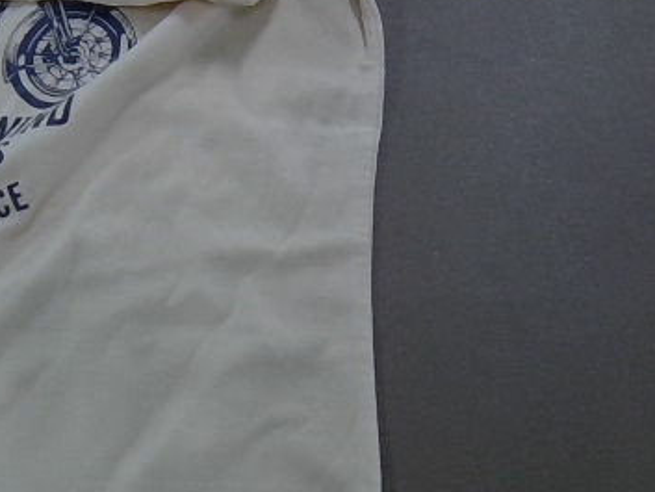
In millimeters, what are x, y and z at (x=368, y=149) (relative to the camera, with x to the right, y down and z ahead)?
(14, -34, 306)

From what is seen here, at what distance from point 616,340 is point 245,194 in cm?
13.2

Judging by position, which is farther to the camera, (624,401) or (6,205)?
(6,205)

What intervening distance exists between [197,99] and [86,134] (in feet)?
0.140

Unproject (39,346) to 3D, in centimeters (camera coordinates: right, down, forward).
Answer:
(-9.5, 3.3, 27.9)

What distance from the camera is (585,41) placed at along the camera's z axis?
1.053ft

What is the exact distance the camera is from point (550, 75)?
316 mm

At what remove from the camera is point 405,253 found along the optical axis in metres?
0.288

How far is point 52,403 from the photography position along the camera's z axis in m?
0.270

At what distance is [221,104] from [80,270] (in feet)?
0.263

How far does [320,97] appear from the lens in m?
0.317

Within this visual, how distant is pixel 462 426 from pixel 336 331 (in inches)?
1.95

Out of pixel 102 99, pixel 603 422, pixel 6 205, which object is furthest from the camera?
pixel 102 99

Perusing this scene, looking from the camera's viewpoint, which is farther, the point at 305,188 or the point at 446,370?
the point at 305,188

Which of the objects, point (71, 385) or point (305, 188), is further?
point (305, 188)

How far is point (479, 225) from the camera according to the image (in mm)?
291

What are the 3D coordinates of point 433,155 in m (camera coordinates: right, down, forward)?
(0.037, -0.031, 0.304)

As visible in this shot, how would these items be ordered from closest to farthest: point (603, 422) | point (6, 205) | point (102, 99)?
point (603, 422) < point (6, 205) < point (102, 99)

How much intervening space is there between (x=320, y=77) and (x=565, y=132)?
0.293ft

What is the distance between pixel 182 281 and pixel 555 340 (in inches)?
4.83

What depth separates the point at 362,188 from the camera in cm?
29.9

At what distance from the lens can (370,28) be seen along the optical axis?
1.076 feet

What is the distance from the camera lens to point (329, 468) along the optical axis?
25.6 centimetres
